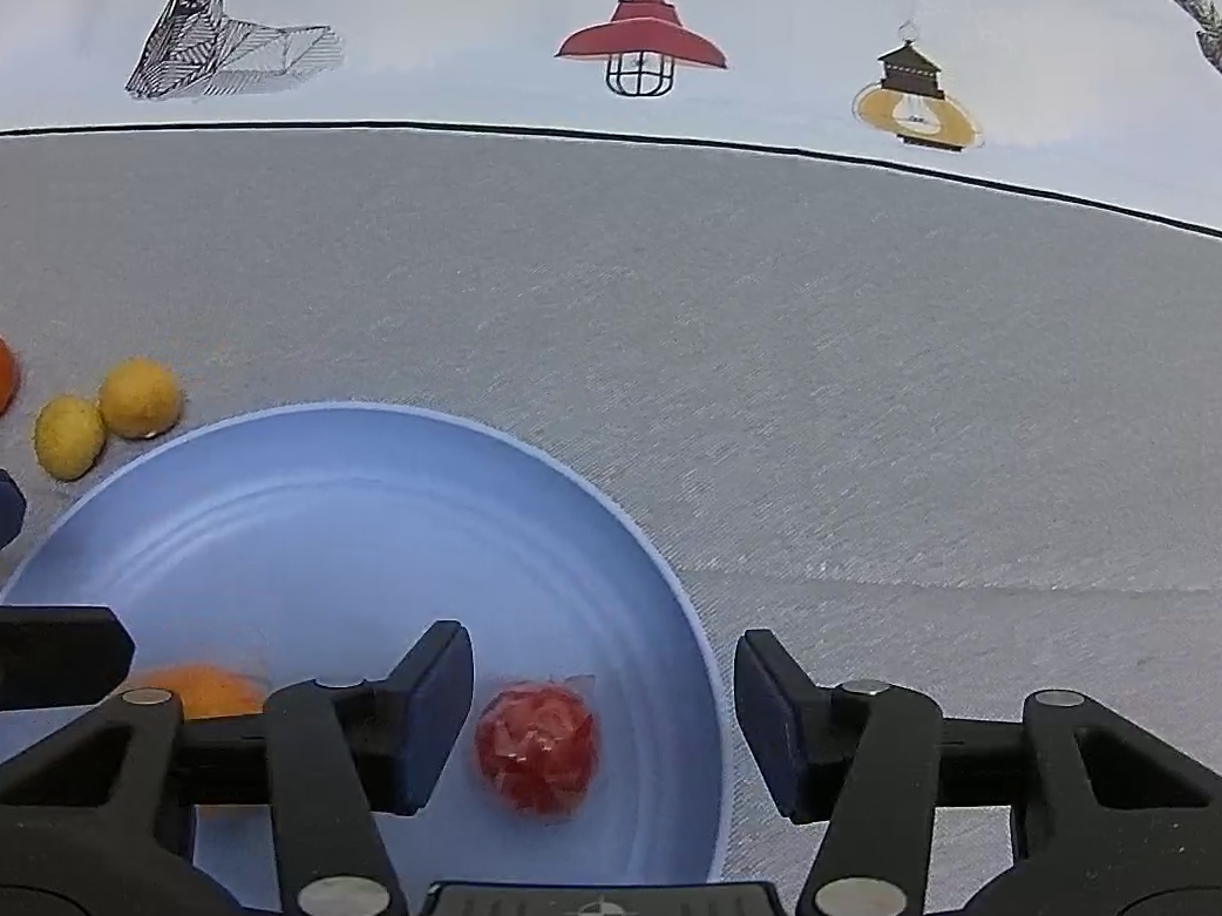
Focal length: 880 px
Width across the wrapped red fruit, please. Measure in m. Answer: 0.029 m
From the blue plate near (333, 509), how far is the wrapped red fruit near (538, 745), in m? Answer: 0.097 m
